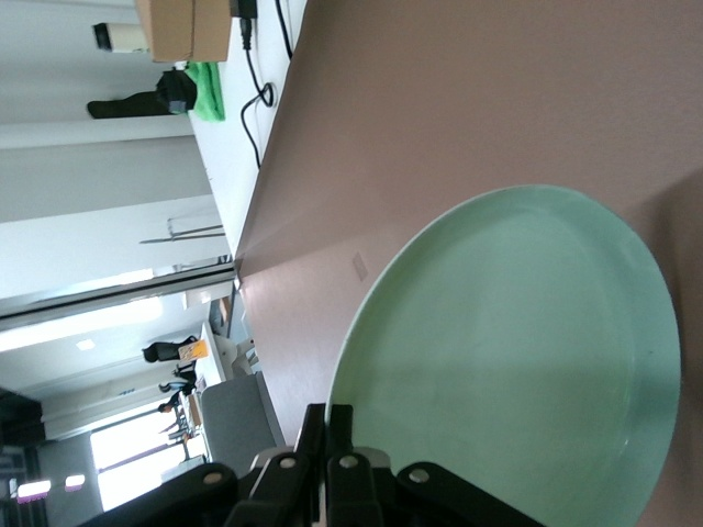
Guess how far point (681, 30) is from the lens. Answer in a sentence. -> Point (681, 30) lies at roughly 17.8 cm from the camera.
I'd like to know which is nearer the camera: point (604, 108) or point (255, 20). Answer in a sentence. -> The nearer to the camera, of point (604, 108) and point (255, 20), is point (604, 108).
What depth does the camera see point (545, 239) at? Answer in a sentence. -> In camera coordinates, point (545, 239) has a depth of 16.3 cm.
